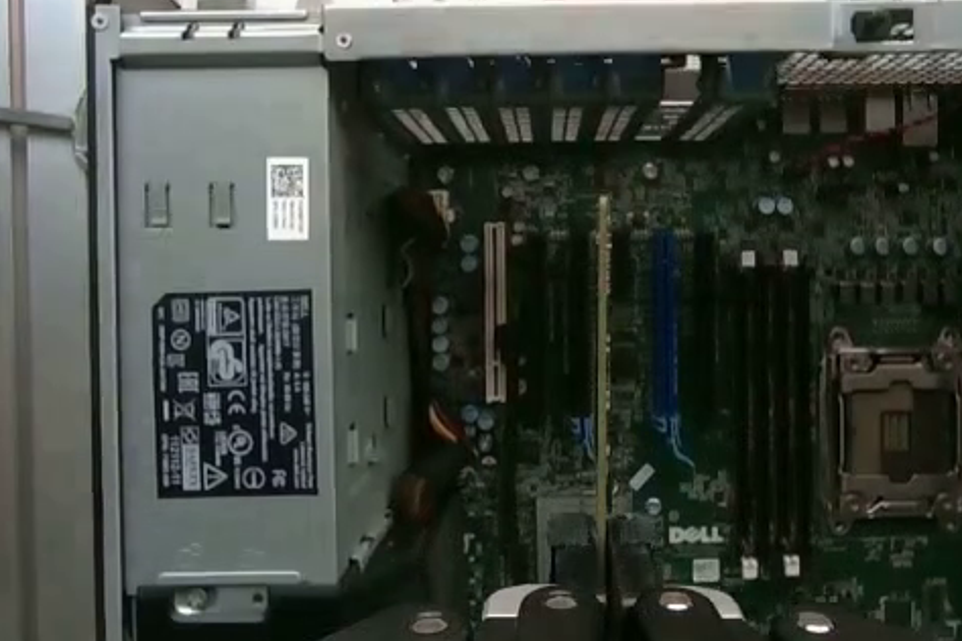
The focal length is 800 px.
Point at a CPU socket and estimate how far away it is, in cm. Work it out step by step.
Position in the image: (895, 408)
Opposite edges: (894, 349), (899, 518)
Size in pixels = √((899 − 894)² + (518 − 349)²) = 169 px
Actual size ≈ 8.4 cm
Depth = focal length × actual size ÷ size in pixels = 800 × 8.4 ÷ 169 = 39.8 cm
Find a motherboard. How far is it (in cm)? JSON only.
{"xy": [777, 342], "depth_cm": 39.6}
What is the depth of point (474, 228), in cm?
39.5
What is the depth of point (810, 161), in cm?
39.6
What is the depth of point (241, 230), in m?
0.249
